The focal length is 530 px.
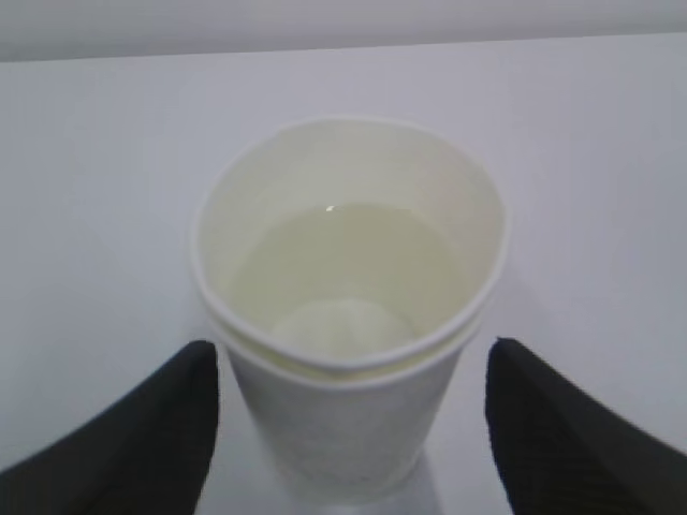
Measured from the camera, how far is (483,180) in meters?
0.271

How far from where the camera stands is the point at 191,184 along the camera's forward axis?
26.4 cm

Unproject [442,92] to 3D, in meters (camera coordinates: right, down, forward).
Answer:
(0.065, -0.097, 0.350)

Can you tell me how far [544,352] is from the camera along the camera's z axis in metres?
0.195

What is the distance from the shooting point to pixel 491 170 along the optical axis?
282 mm

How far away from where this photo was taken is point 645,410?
17.8 centimetres

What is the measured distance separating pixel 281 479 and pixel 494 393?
0.261ft

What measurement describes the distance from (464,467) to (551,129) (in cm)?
22.4

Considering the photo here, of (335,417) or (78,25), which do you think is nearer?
(335,417)

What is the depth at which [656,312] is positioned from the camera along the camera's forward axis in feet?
0.692

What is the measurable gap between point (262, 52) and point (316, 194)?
0.971 feet

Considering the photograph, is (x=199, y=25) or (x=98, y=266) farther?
(x=199, y=25)

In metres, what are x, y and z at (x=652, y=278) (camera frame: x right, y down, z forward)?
(0.130, 0.016, 0.225)

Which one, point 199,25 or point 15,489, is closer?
point 15,489

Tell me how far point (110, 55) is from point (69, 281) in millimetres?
242

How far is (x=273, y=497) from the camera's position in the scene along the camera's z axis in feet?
0.503

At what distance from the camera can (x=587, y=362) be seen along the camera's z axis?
0.192 meters
